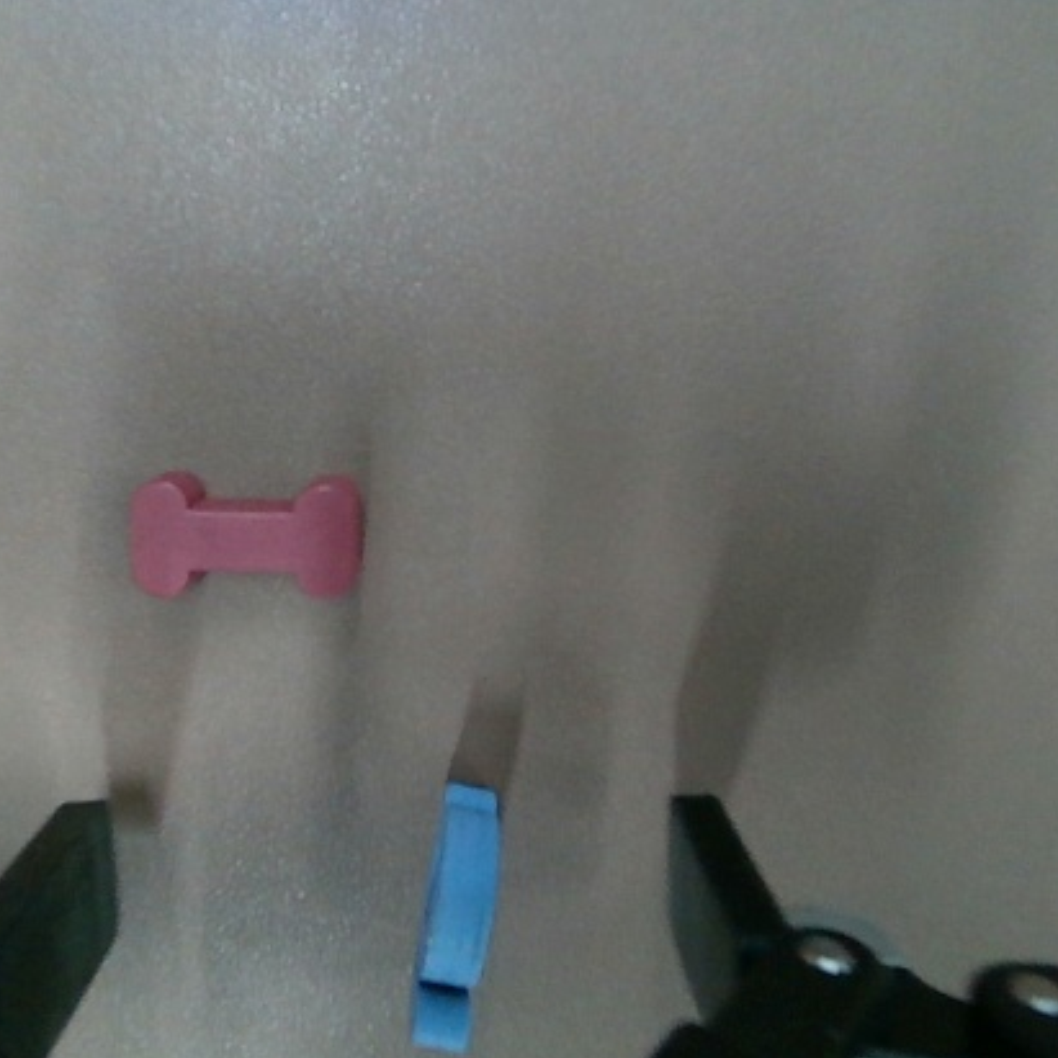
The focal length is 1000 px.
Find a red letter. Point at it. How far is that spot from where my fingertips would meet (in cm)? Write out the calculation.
Where the fingertips would meet: at (393, 817), depth ≈ 16.4 cm
Red letter: at (248, 536), depth ≈ 14.3 cm
Forward = object depth - fingertip depth = 14.3 - 16.4 = -2.1 cm
Right of the fingertips ≈ -1.9 cm
Down from the fingertips ≈ -4.8 cm
Total distance = sqrt(forward^2 + right^2 + down^2) = sqrt((-2.1)^2 + (-1.9)^2 + (-4.8)^2) = 5.6 cm
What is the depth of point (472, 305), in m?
0.144
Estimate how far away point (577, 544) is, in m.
0.150
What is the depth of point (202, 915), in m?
0.158
